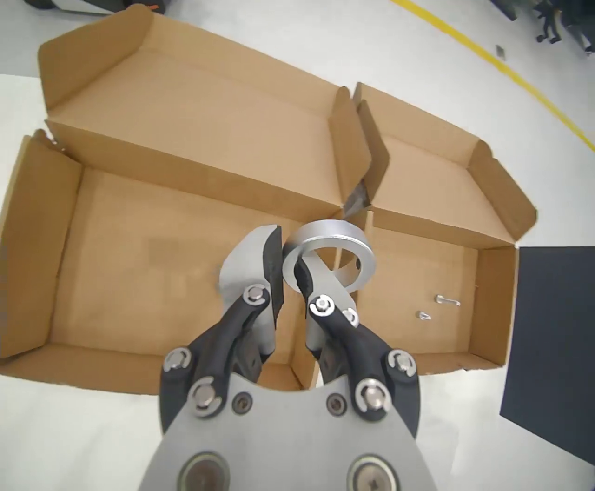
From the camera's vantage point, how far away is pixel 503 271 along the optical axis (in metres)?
0.382

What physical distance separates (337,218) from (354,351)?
222mm

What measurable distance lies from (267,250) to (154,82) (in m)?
0.296

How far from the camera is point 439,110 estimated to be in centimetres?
140.0

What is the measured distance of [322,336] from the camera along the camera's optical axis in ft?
0.282

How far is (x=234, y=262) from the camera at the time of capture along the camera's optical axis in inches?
4.17

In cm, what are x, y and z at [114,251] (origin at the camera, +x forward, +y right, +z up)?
(24.9, -20.3, -0.3)

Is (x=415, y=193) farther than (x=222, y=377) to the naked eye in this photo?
Yes

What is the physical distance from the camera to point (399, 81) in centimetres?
130.0

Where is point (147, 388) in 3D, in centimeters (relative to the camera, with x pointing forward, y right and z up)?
(20.7, -14.0, -13.6)

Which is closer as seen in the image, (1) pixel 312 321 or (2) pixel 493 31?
(1) pixel 312 321

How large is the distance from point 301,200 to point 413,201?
170 millimetres

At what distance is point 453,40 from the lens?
4.729 feet

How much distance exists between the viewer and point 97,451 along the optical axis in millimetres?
238

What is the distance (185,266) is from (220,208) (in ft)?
0.279

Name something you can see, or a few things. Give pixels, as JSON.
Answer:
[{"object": "flat silver metal ring", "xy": [334, 228]}]

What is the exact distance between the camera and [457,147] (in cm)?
45.1

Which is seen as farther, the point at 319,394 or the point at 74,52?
the point at 74,52
